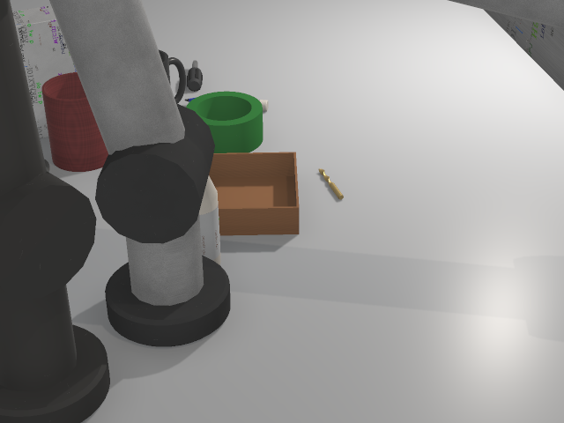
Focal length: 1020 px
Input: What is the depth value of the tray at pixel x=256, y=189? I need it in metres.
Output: 1.301 m
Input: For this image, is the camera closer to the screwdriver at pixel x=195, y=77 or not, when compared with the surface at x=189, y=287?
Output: no
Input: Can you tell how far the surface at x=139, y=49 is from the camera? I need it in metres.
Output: 0.912 m
